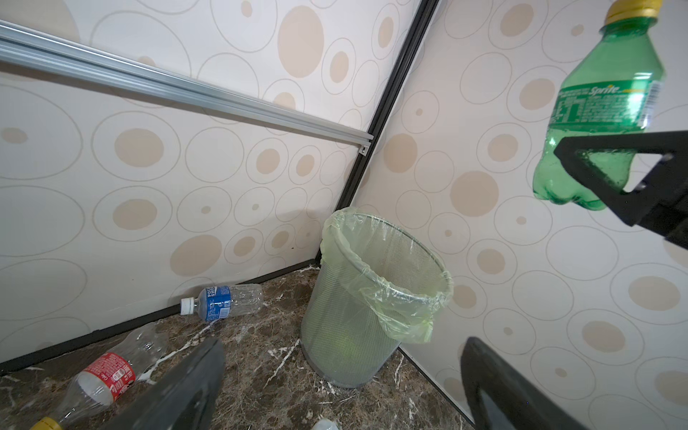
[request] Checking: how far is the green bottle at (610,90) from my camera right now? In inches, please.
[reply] Approx. 7.5 inches.
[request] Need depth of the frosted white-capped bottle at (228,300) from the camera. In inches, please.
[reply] Approx. 20.3 inches.
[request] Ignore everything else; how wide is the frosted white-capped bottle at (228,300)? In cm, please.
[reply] Approx. 6.4 centimetres.
